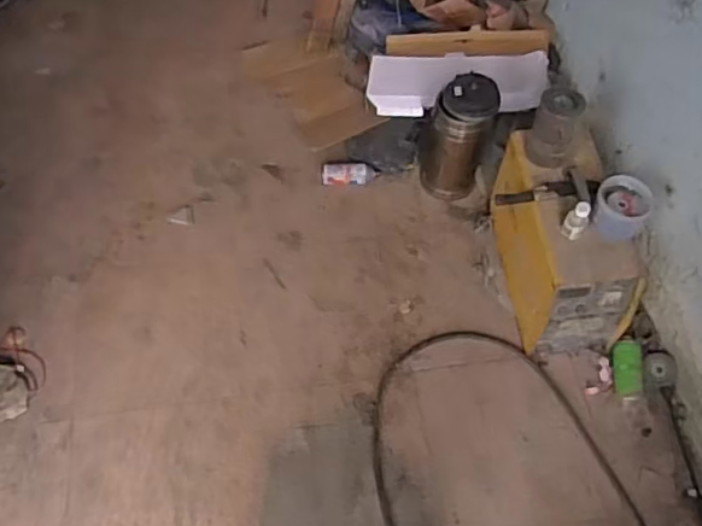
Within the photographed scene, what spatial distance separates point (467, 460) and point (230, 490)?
52.6cm

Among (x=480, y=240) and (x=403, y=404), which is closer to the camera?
(x=403, y=404)

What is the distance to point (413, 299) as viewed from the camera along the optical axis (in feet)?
5.824

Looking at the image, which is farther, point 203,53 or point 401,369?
point 203,53

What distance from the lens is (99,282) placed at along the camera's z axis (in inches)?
69.95

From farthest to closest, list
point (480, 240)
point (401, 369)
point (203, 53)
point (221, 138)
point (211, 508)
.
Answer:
point (203, 53) > point (221, 138) > point (480, 240) > point (401, 369) > point (211, 508)

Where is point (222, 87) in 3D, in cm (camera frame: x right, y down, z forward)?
(-42.8, -58.4, 230.7)

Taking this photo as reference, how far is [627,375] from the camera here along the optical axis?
1664 millimetres

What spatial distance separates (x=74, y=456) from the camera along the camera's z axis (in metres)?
1.529

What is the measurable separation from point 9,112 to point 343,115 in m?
1.055

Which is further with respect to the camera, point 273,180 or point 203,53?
point 203,53

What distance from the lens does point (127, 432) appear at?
1.567 m

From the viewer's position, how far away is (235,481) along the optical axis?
1526 millimetres

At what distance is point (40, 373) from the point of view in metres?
1.629

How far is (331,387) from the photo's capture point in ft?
5.395

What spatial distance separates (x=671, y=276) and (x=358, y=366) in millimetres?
783

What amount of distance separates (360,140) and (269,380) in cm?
74.2

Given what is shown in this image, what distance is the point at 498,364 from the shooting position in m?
1.668

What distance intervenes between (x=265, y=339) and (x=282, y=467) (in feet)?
1.073

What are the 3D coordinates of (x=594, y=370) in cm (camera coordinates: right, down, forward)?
(59.3, 26.3, 169.0)

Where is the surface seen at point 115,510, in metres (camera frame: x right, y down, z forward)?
(-0.502, 0.527, 1.474)

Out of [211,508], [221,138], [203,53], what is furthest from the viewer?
[203,53]

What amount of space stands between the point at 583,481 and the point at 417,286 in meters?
0.604
